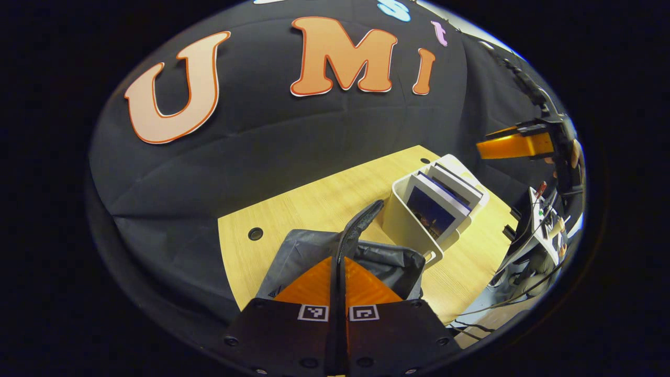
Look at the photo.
**Question:** Along the camera's viewing axis, how much farther is the spot at pixel (242, 225) than the spot at pixel (419, 232)?
1: 3 inches 2: 7 inches
**Answer:** 2

**Question:** Which is the more distant of the spot at pixel (212, 194) and the spot at pixel (360, 305)?
1: the spot at pixel (360, 305) 2: the spot at pixel (212, 194)
**Answer:** 2

**Question:** Determine whether the spot at pixel (243, 133) is positioned at a distance of less than 30 inches from the camera.
1: Yes 2: No
**Answer:** 1

